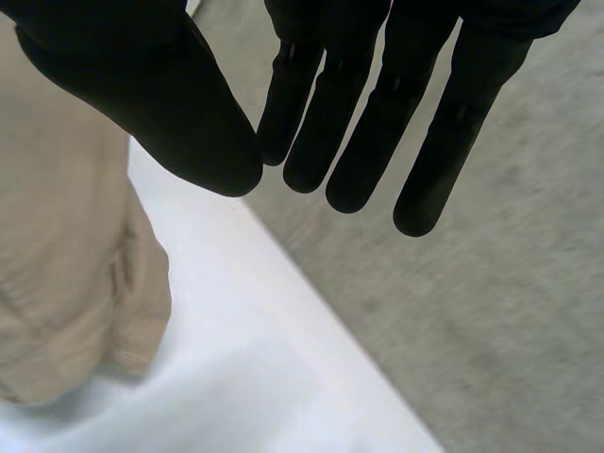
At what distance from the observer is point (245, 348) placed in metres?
0.493

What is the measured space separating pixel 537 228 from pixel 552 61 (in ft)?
0.835

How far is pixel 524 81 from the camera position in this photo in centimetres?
57.7

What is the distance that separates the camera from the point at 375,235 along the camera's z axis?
69.9cm

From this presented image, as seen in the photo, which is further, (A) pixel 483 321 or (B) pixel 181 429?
(A) pixel 483 321

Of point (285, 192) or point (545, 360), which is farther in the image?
point (285, 192)

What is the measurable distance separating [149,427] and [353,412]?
1.037 ft

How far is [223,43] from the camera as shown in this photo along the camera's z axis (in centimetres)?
89.9

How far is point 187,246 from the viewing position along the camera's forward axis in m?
0.576

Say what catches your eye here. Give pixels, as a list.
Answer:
- tan cloth (67, 282)

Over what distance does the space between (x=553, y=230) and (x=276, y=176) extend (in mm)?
509

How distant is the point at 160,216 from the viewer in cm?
59.1

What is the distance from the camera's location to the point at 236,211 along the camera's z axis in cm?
78.1

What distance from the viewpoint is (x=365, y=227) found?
709 mm

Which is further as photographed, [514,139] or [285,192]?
[285,192]

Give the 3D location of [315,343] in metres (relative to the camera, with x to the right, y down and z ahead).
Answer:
(0.028, 0.199, 0.618)

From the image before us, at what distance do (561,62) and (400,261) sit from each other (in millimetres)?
395

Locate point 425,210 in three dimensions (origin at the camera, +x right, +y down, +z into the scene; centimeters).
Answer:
(4.2, -0.4, 12.3)
